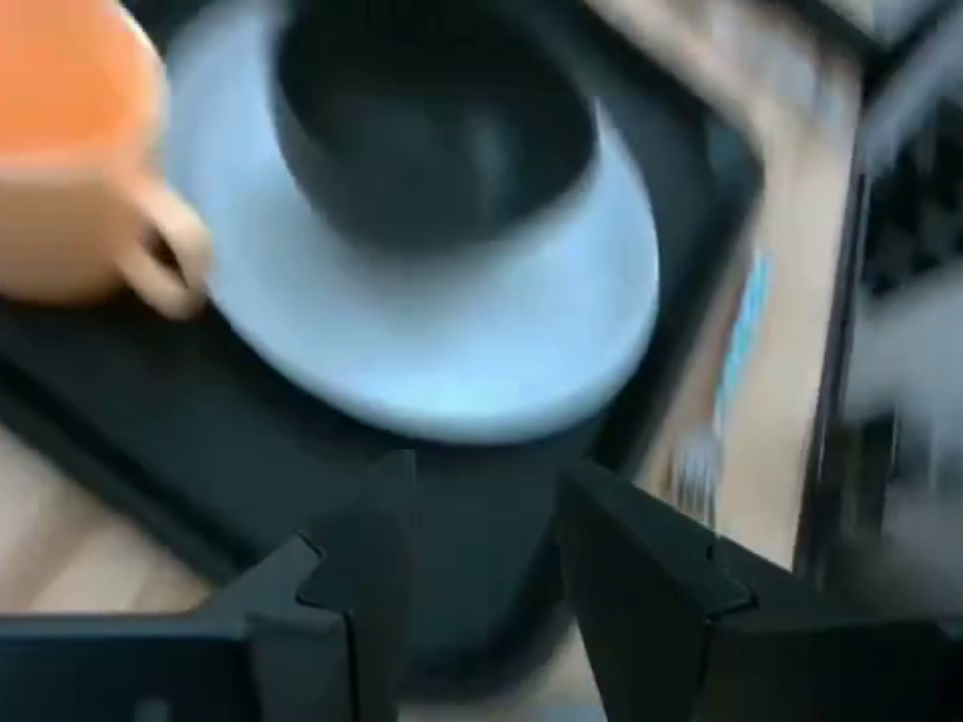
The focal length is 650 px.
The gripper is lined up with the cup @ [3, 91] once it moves 165 millimeters to the left and 70 millimeters up.
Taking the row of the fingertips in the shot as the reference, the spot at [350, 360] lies above it.
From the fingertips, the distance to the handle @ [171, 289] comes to 188 millimeters.
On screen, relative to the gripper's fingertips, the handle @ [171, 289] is higher.
